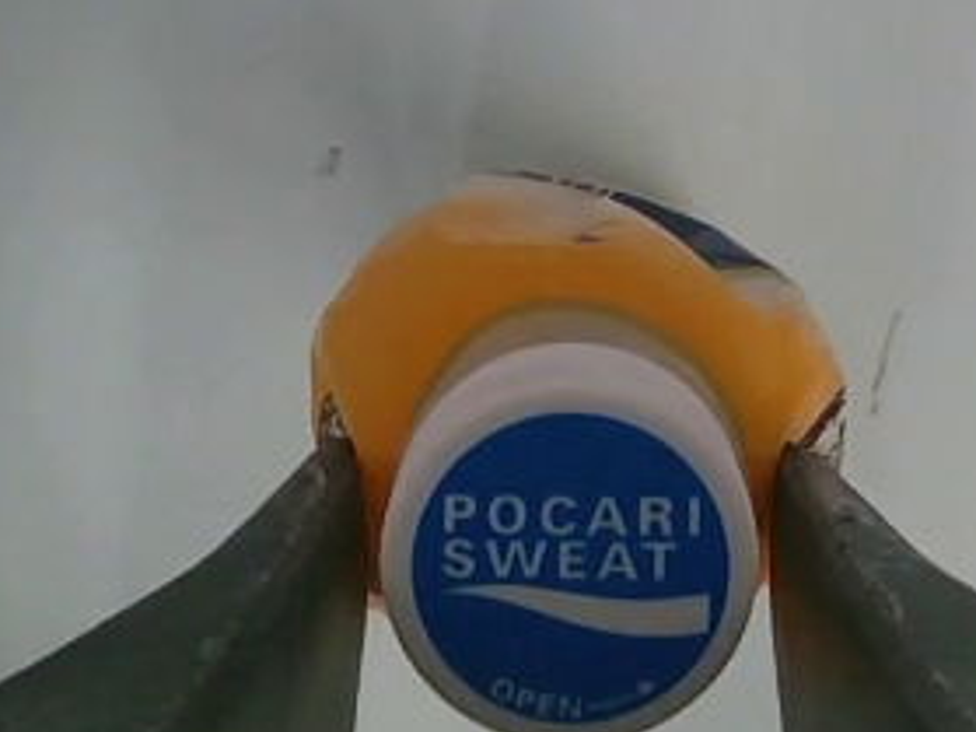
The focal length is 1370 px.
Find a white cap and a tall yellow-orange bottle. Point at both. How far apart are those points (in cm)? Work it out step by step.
White cap: at (568, 544), depth ≈ 12.1 cm
Tall yellow-orange bottle: at (568, 380), depth ≈ 11.9 cm
Difference across the image ≈ 1.5 cm
Depth difference = 12.1 − 11.9 = 0.2 cm
Straight-line distance = √(difference across the image² + depth difference²) = √(1.5² + 0.2²) = 1.5 cm
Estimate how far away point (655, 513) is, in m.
0.120
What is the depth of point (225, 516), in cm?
33.0
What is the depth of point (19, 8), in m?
0.322
